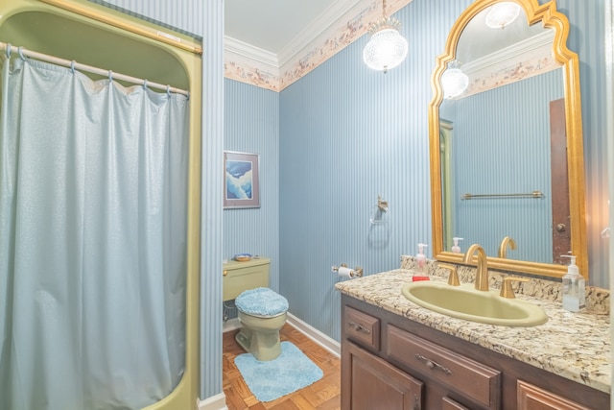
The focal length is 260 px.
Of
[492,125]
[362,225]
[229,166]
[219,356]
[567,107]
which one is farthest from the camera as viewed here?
[229,166]

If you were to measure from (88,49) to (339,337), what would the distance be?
8.11 ft

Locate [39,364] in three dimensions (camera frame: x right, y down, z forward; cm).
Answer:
(-119, 71, 114)

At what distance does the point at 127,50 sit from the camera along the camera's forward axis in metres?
1.41

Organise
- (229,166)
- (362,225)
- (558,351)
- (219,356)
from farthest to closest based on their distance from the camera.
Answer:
(229,166), (362,225), (219,356), (558,351)

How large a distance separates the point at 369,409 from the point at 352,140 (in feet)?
5.38

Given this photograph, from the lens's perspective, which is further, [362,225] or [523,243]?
[362,225]

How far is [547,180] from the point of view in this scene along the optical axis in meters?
1.08

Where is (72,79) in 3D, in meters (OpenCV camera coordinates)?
(-1.10, -0.59, 1.20)

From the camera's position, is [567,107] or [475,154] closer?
[567,107]

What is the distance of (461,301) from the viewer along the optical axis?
116cm

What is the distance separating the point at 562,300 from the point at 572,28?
107cm

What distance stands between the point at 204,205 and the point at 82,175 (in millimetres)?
561

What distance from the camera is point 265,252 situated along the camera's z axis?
2.74m

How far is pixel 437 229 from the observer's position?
1429 millimetres

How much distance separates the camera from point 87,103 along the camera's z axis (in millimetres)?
1244

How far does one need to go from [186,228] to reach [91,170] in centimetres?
52

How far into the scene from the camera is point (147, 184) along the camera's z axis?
137 centimetres

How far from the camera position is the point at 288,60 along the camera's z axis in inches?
105

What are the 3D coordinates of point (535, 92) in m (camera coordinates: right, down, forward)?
(1.00, -0.49, 1.11)

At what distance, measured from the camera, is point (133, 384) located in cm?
131

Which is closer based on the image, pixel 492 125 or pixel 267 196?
pixel 492 125

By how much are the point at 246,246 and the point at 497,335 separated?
2.19m
